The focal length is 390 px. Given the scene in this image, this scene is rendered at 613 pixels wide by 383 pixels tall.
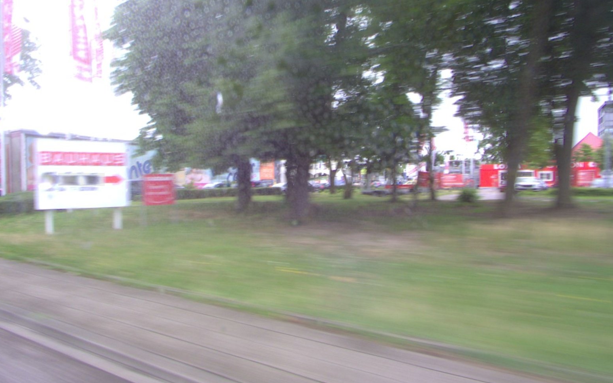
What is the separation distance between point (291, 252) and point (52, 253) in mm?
4710

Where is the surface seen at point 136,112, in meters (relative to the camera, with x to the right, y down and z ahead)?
(-7.40, -3.31, 16.36)

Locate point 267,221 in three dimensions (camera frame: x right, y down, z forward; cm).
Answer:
(-131, 97, 1293)

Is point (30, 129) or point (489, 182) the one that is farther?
point (489, 182)

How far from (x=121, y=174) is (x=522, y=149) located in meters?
13.0

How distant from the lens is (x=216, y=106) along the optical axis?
10.3 m

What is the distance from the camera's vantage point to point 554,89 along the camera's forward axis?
1880cm

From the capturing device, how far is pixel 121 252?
7.38 m

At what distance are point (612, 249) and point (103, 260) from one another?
9.56 metres

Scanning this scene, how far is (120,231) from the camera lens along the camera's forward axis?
10.8 metres

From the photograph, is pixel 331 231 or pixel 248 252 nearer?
pixel 248 252

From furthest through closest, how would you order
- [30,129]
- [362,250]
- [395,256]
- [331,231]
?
[30,129] → [331,231] → [362,250] → [395,256]

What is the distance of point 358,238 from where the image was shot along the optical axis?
10.1m

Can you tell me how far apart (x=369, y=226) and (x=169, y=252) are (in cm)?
671

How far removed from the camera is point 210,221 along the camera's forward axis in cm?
1373

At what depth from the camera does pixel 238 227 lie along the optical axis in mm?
12120

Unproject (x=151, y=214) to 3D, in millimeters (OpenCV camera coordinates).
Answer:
(-6504, 932, 15928)

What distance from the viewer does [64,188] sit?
11.2 m

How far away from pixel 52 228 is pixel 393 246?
9.93 m

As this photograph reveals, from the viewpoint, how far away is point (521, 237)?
9819mm

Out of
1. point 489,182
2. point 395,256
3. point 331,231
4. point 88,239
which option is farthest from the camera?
point 489,182

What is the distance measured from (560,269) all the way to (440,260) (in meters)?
1.74

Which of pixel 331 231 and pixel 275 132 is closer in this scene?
pixel 275 132
